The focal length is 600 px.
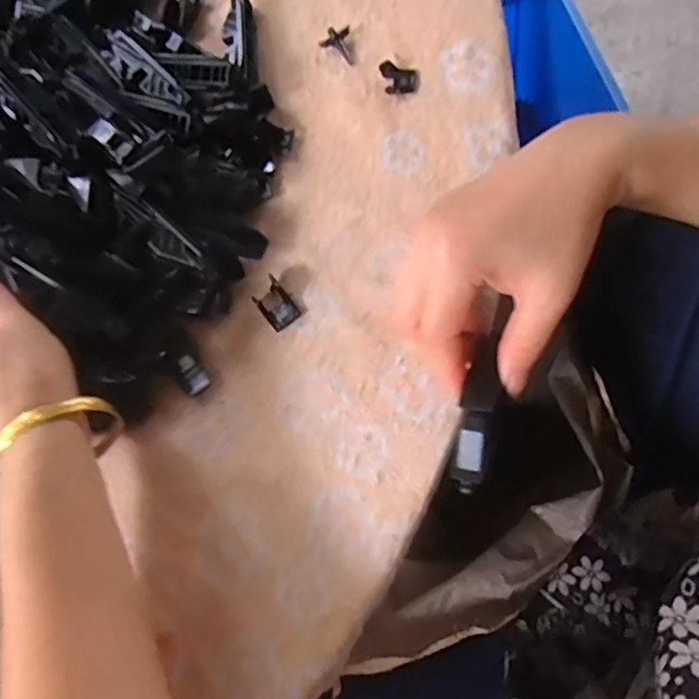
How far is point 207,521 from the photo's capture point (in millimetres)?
312

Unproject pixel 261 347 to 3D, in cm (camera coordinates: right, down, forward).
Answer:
(-4.9, -0.1, 33.9)

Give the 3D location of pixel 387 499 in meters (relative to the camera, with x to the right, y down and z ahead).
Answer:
(0.020, 0.077, 0.301)

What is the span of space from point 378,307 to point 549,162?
0.388ft

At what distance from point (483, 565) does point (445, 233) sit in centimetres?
35.9

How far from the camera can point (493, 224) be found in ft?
0.85

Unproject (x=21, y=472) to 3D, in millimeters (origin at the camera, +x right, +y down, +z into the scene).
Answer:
(-140, 53, 259)

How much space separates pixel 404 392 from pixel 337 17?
0.26 metres

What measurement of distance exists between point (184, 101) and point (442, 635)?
44.2 centimetres

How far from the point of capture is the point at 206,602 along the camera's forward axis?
0.30 m

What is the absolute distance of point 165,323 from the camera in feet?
1.10

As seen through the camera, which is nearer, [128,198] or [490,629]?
[128,198]

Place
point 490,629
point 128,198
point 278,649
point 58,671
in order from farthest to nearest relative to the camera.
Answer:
point 490,629 > point 128,198 > point 278,649 > point 58,671

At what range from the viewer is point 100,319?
0.33m

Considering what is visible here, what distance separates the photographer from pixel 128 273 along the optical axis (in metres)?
0.33

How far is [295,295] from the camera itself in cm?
34.5

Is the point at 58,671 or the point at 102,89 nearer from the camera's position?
the point at 58,671

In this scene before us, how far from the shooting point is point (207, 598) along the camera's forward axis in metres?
0.30

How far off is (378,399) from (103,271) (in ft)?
0.54

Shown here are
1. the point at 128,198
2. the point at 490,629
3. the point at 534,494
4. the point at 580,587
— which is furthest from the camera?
the point at 534,494

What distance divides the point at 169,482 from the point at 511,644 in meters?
0.28

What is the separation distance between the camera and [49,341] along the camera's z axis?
0.30m

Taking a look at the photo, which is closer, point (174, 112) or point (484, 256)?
point (484, 256)
